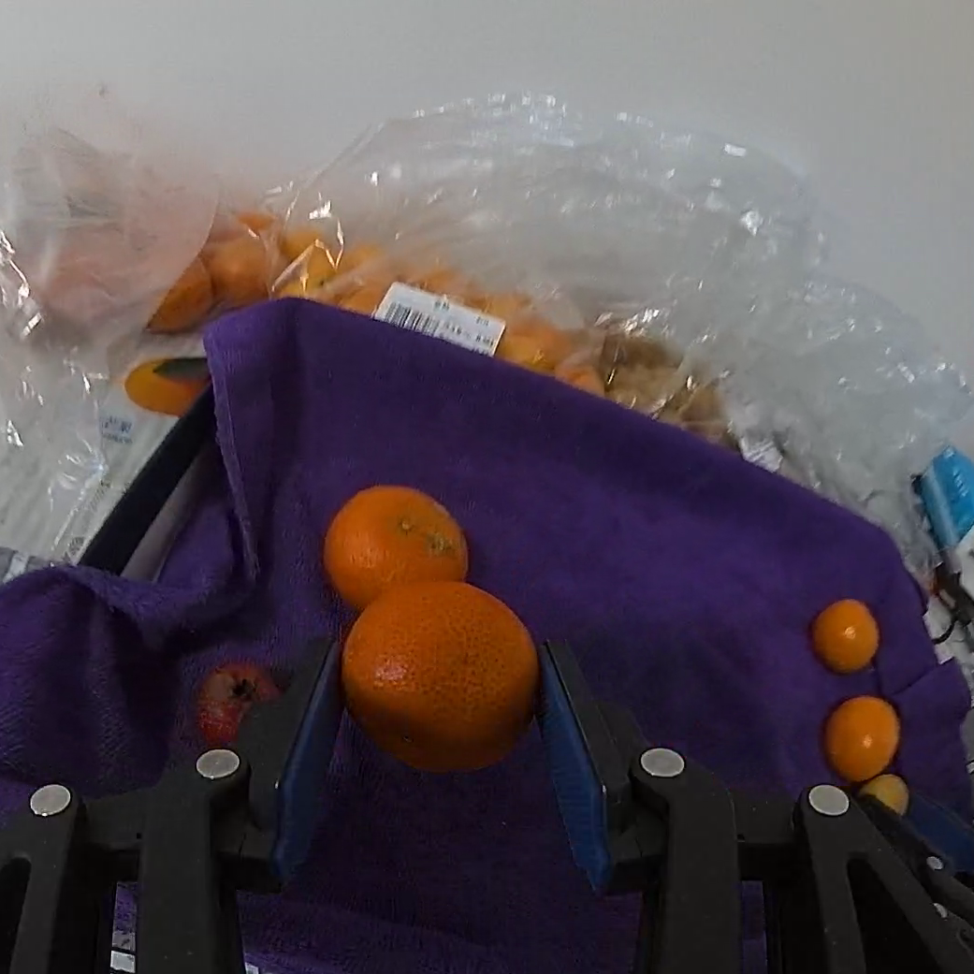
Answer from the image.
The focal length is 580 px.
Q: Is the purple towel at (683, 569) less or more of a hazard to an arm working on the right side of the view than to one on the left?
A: More
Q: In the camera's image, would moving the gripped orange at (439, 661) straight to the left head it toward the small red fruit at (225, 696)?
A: Yes
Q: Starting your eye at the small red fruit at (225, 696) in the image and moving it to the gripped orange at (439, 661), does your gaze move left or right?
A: Right
